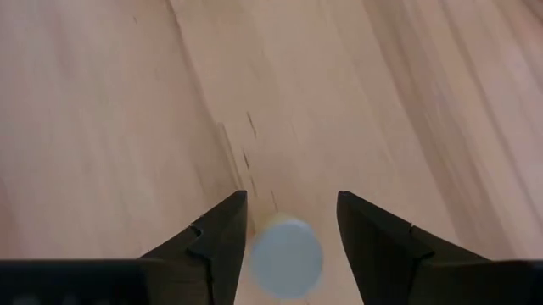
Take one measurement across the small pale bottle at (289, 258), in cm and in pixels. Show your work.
Actual span ~ 2.7 cm
Endpoints: (251, 249), (321, 266)
Apparent span = sqrt((321 - 251)**2 + (266 - 249)**2) = 72 px
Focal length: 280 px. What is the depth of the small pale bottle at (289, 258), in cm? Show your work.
Distance = focal length * actual span / apparent span = 280 * 2.7 / 72 = 10.5 cm
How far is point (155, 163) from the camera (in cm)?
16.5
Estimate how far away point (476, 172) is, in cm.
16.9
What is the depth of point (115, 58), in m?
0.172
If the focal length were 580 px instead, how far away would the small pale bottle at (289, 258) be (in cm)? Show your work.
Distance = focal length * actual span / apparent span = 580 * 2.7 / 72 = 21.8 cm
